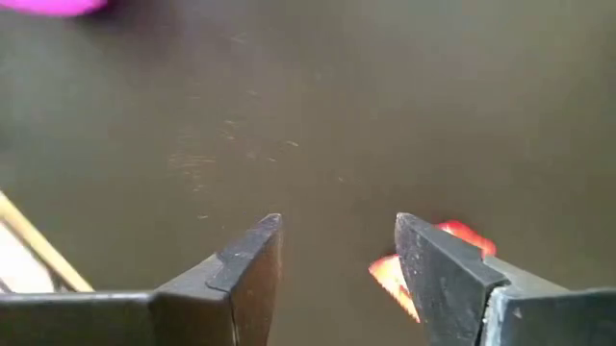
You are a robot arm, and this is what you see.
1. fingertips to the red candy @ (x=393, y=277), forward component along the tool axis only (centimeters)?
about 9.6 centimetres
2. Test item: indicate whether the red candy @ (x=393, y=277) is located left or right of the gripper.
right
3. How far up or down in the gripper frame must the TCP shift to be aligned with the red candy @ (x=393, y=277) (centimeters)?
9.9 centimetres down
